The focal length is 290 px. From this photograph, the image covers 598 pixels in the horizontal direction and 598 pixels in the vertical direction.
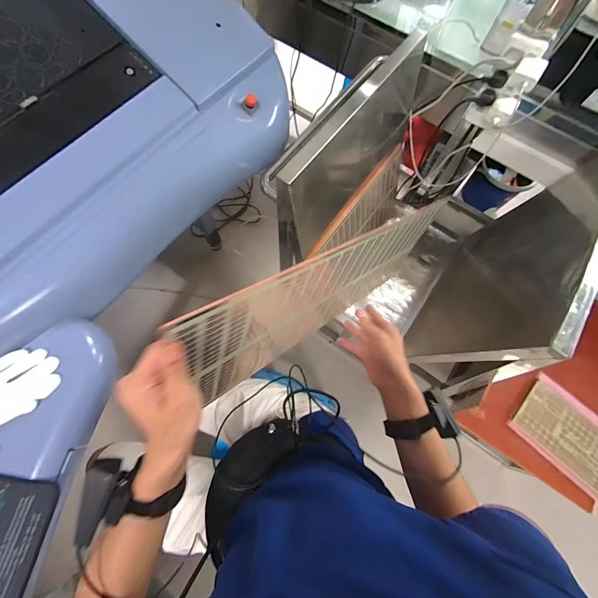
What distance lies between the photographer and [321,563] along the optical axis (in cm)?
23.4

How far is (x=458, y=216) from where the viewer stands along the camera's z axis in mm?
1456

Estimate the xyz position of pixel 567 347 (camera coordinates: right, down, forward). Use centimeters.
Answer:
(40.3, 7.2, 43.2)

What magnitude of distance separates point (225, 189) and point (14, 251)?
34.6cm

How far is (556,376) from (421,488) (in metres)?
0.934

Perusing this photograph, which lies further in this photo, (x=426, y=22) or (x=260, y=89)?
(x=426, y=22)

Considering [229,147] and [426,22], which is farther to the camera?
[426,22]

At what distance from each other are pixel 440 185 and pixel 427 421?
865 millimetres

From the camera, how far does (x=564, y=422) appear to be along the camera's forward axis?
2.728ft

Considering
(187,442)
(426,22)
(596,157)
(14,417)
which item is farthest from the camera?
(426,22)

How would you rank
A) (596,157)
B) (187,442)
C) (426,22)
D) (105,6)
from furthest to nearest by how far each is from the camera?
(426,22) > (596,157) > (105,6) > (187,442)

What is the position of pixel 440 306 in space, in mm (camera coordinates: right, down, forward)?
(448, 24, 908)

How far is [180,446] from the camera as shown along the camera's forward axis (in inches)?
10.89

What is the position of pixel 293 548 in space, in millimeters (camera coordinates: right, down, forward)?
(-5, 226, 260)

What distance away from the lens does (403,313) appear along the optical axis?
3.100 ft

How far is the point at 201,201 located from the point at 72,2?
33.8cm

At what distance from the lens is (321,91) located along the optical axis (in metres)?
1.006

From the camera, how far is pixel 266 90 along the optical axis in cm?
55.9

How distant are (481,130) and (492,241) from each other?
11.95 inches

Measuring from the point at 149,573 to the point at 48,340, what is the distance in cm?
35.4

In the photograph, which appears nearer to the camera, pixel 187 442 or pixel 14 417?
pixel 187 442

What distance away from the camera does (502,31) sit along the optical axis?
66.8 cm

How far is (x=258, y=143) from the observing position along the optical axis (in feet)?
1.904
